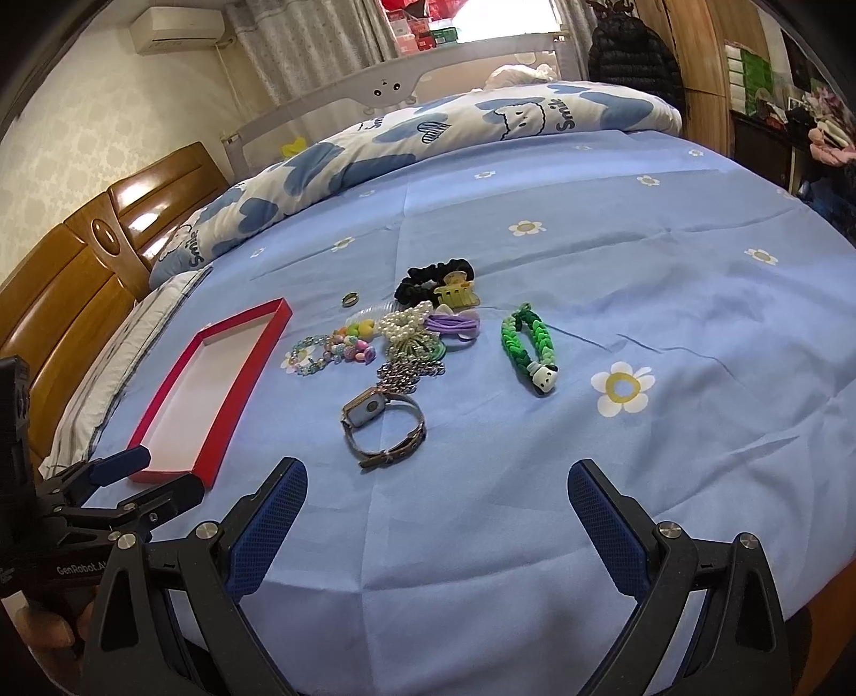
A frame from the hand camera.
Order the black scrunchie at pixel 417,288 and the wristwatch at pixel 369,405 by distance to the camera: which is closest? The wristwatch is closer to the camera.
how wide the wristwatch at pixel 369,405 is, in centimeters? Approximately 6.1 cm.
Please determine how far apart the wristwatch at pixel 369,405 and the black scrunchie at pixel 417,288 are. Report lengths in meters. I'd say 0.147 m.
